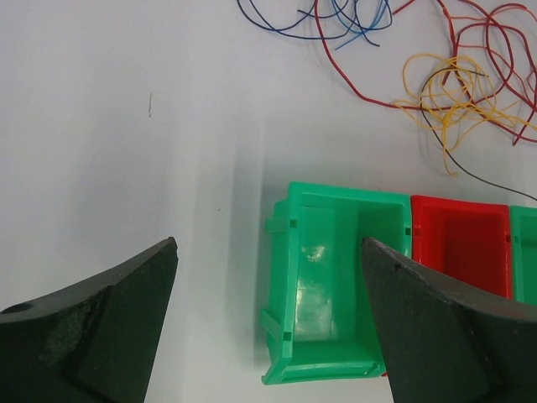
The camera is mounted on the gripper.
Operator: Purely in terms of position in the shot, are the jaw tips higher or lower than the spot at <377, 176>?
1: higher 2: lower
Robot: 2
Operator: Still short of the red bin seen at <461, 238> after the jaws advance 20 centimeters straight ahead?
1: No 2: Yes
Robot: 1
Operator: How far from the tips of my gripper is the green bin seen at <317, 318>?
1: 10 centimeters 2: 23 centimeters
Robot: 2
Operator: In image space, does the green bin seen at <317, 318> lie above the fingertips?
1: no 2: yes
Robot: 1
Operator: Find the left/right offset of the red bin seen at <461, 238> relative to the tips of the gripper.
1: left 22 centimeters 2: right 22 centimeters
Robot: 2
